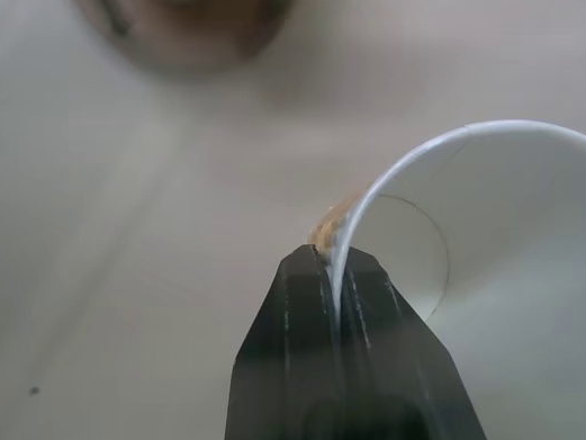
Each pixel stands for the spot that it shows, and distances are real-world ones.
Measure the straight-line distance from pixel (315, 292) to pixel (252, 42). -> approx. 16.1 centimetres
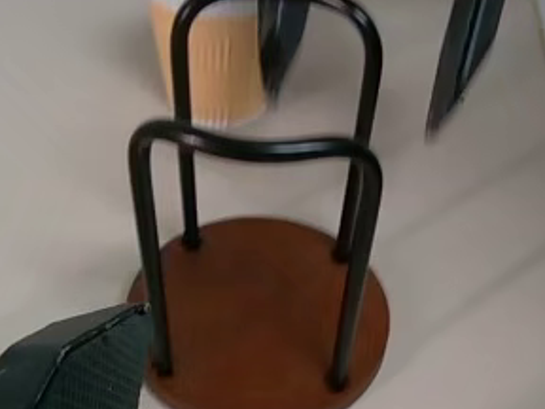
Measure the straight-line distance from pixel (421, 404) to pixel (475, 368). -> approx. 2.9 centimetres
